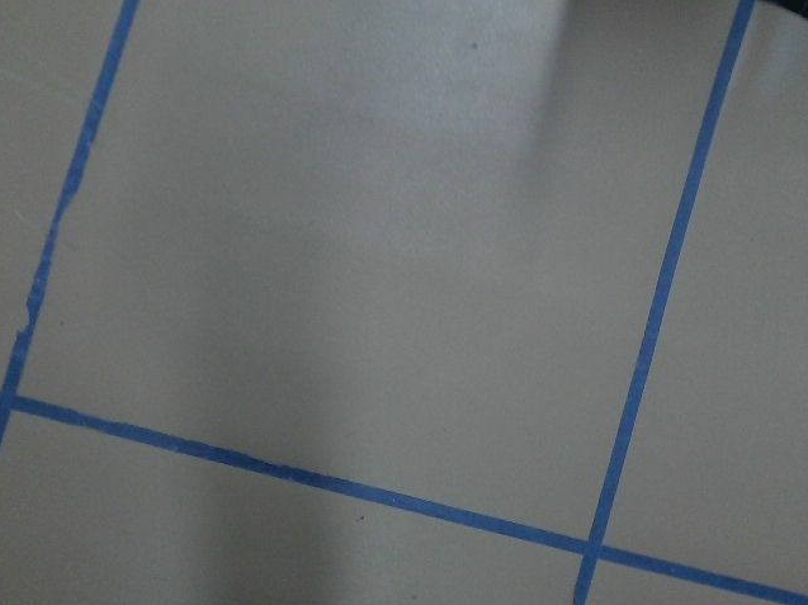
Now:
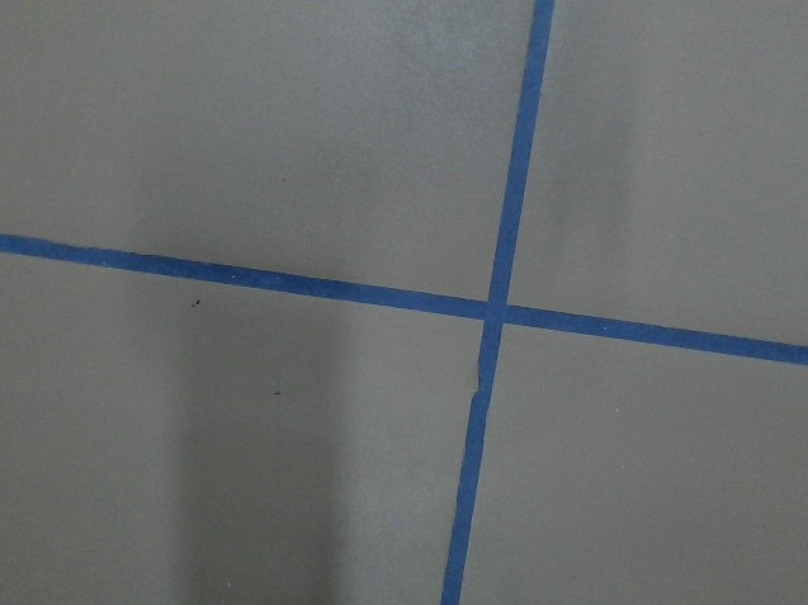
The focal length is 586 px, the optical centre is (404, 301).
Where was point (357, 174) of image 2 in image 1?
[500, 432]
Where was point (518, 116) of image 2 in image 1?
[625, 403]
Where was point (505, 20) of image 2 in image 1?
[623, 333]
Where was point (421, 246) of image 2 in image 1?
[542, 493]
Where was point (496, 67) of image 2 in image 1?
[613, 366]
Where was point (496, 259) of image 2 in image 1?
[597, 509]
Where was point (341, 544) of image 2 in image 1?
out of view
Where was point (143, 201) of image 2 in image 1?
[330, 433]
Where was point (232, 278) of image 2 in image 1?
[392, 502]
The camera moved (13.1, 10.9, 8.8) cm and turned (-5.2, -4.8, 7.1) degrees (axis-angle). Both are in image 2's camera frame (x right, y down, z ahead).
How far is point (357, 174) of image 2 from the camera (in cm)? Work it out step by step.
Match in image 1: (500, 432)
Lens distortion: small
Corrected for the turn = (500, 432) rotated by (5.2, 4.8, -7.1) degrees = (562, 363)
Shift in x = 562 - 357 = 205 px
Pixels from centre = 562 - 404 = 158 px
Depth = (focal length · move right - pixels from centre · move ahead) / shift = (586 · 13.1 - 158 · 8.8) / 205 = (7676.6 - 1390.4) / 205 = 6286.2 / 205 = 30.7 cm
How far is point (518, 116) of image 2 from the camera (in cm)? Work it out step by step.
Match in image 1: (625, 403)
Lens distortion: small
Corrected for the turn = (625, 403) rotated by (5.2, 4.8, -7.1) degrees = (689, 320)
Shift in y = 320 - 116 = 204 px
Pixels from centre = 320 - 301 = 19 px
Depth = (focal length · move down - pixels from centre · move ahead) / shift = (586 · 10.9 - 19 · 8.8) / 204 = (6387.4 - 167.2) / 204 = 6220.2 / 204 = 30.5 cm
